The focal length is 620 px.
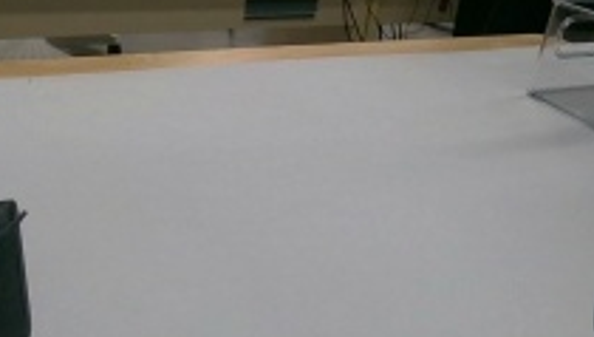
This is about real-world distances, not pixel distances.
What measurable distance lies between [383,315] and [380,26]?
1667 mm

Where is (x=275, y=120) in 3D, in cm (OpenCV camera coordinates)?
(-1.4, -3.0, 39.2)

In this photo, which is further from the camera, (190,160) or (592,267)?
(190,160)

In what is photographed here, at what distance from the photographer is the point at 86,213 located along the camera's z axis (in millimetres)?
274

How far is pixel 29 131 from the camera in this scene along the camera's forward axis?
33.7 centimetres

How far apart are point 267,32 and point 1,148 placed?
4.635 feet

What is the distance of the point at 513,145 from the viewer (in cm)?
40.3

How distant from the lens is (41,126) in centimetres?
34.6

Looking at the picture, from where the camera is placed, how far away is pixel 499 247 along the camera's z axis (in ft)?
0.959

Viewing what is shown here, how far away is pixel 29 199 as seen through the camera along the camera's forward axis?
278 millimetres

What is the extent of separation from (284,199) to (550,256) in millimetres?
126

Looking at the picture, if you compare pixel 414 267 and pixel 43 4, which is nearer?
pixel 414 267

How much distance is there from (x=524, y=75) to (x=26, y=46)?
1230 millimetres

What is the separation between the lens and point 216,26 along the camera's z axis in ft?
5.237

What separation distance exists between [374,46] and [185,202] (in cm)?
39.6

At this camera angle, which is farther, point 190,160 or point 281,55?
point 281,55

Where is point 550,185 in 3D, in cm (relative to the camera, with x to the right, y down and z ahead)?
(14.1, 1.0, 35.7)

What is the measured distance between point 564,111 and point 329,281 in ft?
0.956

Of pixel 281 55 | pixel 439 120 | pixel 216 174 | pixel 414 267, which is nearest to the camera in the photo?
pixel 414 267

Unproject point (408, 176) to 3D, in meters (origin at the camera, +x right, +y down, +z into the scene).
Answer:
(0.061, 0.005, 0.346)

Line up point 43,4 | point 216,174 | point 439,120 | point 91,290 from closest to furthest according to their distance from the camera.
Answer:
point 91,290, point 216,174, point 439,120, point 43,4

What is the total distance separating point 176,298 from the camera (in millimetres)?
231

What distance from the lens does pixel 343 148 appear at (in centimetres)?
36.8
